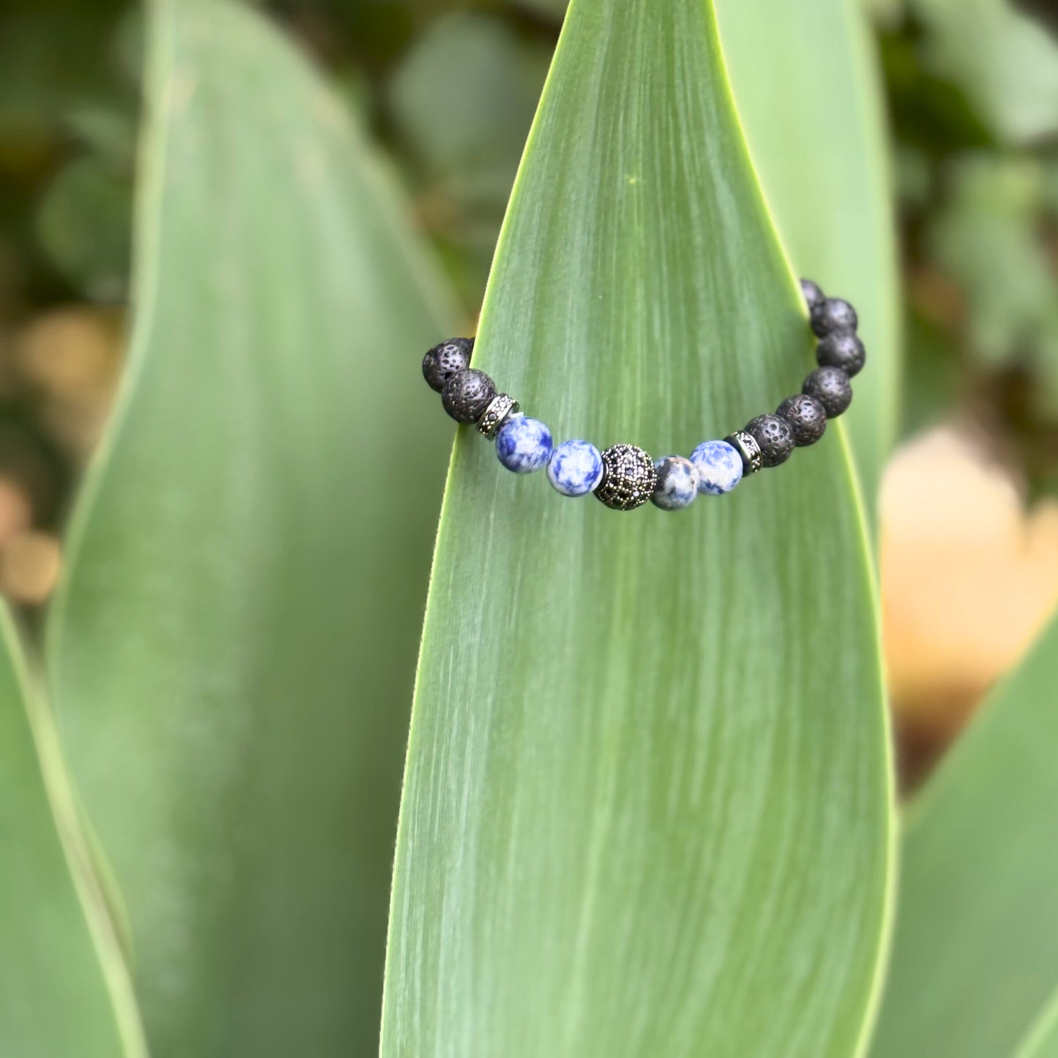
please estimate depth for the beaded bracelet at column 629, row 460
~22.5 centimeters
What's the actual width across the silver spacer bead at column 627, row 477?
~1.0 centimeters
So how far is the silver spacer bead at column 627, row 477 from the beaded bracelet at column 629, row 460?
~0.3 centimeters
